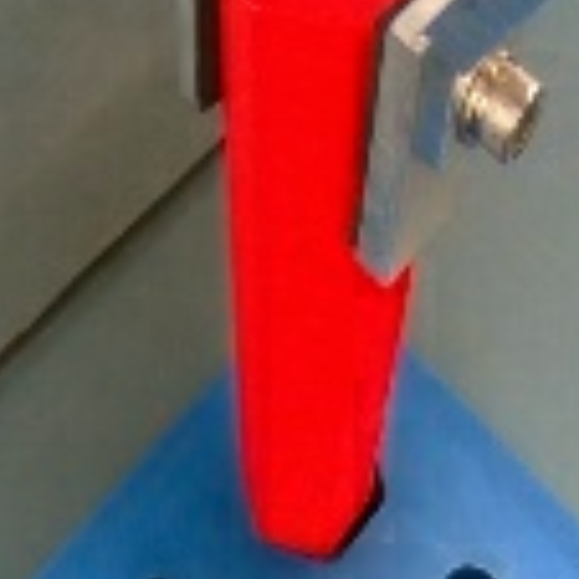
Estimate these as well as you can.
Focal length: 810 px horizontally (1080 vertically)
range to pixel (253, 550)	9.3 in
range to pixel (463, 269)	13.4 in
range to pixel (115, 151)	13.5 in
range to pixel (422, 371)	10.3 in
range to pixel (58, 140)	13.0 in
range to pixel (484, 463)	9.7 in
